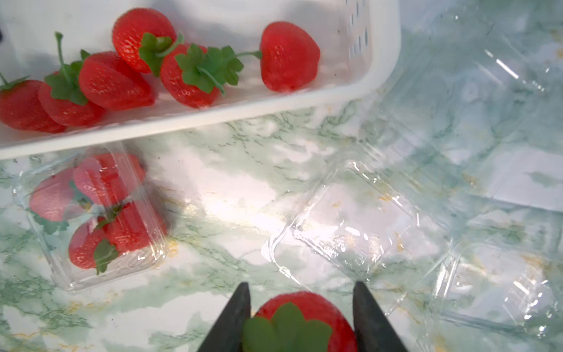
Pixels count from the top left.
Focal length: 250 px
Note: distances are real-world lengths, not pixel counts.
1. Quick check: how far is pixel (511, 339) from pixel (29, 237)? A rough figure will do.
Just about 45cm.
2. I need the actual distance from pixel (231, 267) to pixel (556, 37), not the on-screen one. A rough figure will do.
They're about 29cm apart.
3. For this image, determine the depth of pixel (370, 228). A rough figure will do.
Estimated at 20cm.
